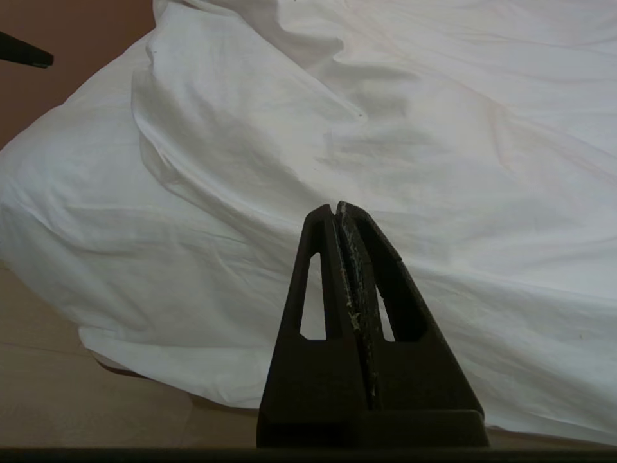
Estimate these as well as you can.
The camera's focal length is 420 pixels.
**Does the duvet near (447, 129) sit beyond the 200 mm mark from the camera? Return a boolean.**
true

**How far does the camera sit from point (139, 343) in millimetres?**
about 557 mm

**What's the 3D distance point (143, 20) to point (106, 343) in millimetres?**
about 1936 mm

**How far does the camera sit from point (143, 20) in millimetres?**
about 2021 mm

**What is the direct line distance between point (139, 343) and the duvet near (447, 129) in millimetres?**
about 467 mm

